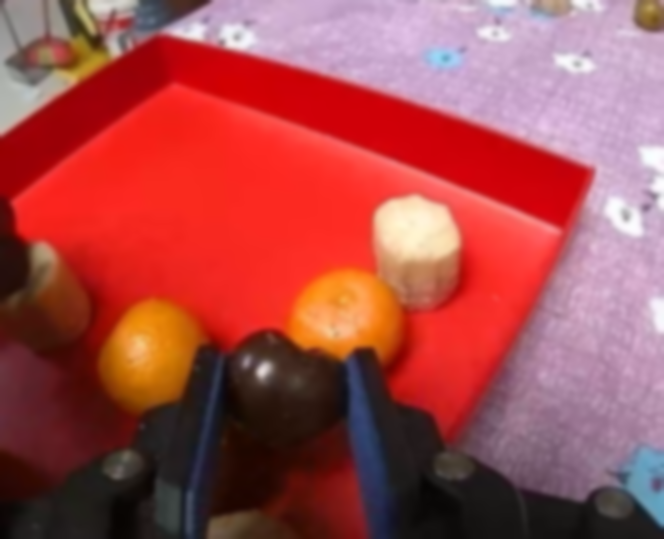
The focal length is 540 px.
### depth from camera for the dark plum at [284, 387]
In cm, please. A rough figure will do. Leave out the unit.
11

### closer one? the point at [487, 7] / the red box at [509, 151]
red box at [509, 151]

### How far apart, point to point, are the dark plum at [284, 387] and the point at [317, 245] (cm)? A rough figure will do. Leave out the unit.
10

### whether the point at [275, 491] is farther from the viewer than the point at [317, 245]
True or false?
False

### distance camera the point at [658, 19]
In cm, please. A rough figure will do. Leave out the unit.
29

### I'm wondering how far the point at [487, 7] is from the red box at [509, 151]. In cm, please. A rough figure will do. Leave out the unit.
19

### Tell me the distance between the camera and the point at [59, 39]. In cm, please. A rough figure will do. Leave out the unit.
192

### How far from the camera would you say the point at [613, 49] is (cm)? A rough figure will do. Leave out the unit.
28

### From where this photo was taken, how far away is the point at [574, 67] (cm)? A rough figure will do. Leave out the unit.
27

